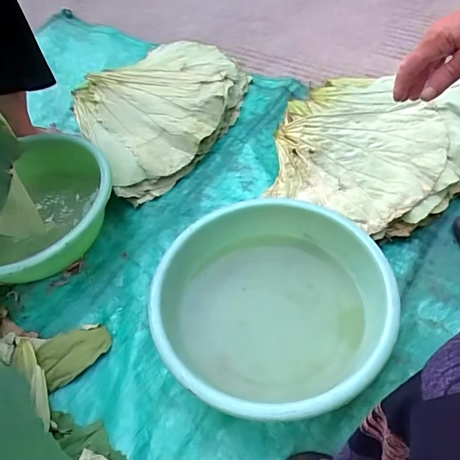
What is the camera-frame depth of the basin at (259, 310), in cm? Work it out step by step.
Edges: (149, 310), (400, 310)
Real span across the line of sight ~ 37.6 cm
Span in pixels = 400 - 149 = 251 px
Focal length ~ 410 px
Distance = focal length * real span / span in pixels = 410 * 37.6 / 251 = 61.4 cm
